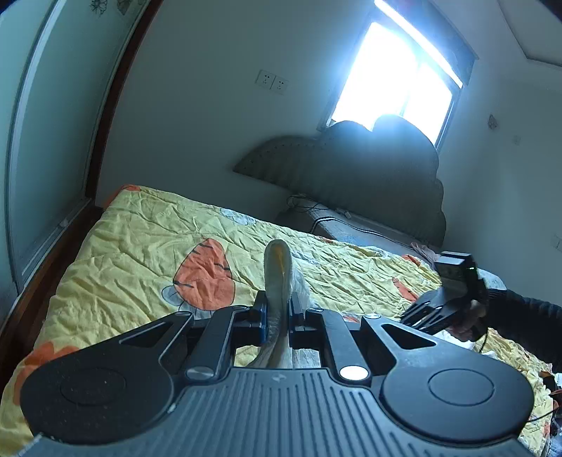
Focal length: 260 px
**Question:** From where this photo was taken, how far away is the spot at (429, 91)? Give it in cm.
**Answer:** 154.0

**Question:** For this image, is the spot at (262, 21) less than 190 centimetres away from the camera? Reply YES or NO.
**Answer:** YES

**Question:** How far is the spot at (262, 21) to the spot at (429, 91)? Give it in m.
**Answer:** 1.361

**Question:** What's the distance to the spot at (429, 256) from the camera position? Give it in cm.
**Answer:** 148.5

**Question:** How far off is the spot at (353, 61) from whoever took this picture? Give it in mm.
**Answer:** 1249

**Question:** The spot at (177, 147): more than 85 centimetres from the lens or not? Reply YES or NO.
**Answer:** YES

